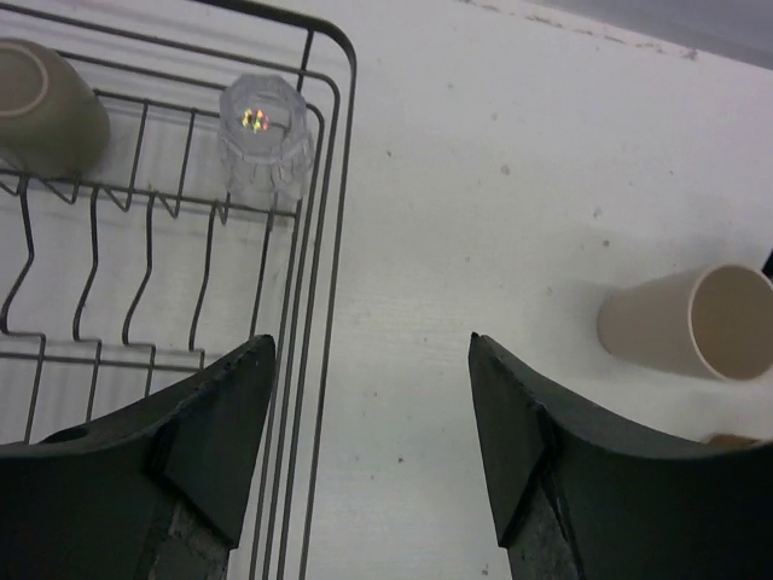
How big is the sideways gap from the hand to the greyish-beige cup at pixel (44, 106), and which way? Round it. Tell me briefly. For the greyish-beige cup at pixel (44, 106): 7 inches left.
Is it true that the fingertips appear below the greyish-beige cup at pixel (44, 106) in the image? Yes.
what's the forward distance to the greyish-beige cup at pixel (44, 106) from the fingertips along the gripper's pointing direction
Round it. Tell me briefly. 6 inches from the fingertips.
